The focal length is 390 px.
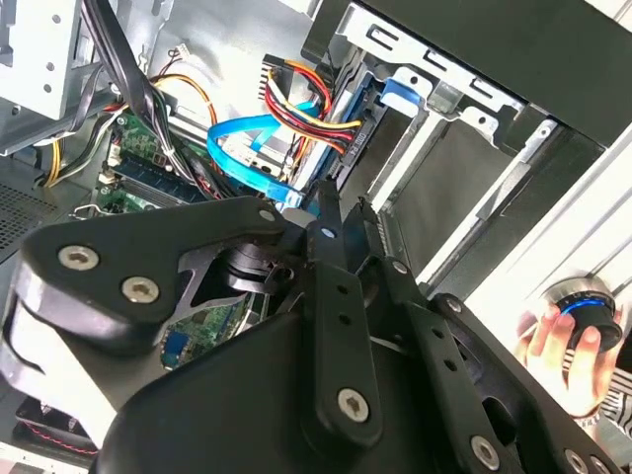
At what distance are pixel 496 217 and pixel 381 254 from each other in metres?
0.082

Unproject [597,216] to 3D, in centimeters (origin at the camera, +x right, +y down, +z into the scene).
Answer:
(26.9, -1.8, 36.7)

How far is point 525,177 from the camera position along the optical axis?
171 mm

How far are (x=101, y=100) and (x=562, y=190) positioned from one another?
0.296 metres

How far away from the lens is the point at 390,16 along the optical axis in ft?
0.460

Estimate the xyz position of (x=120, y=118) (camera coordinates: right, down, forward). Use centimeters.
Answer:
(-15.9, -9.6, 32.1)

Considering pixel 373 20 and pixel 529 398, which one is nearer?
pixel 529 398

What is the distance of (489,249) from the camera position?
18.8 centimetres

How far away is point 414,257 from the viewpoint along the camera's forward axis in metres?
0.278

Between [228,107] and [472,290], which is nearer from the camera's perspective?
[472,290]

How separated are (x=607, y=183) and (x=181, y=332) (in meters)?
0.458

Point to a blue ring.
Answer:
(569, 308)

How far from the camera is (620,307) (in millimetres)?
419

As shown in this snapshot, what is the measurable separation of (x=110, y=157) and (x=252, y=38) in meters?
0.152

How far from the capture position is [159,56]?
0.308m

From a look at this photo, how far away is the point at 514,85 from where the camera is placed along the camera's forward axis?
15.0cm

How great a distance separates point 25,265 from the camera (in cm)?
6.3

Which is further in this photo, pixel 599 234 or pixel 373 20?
pixel 599 234
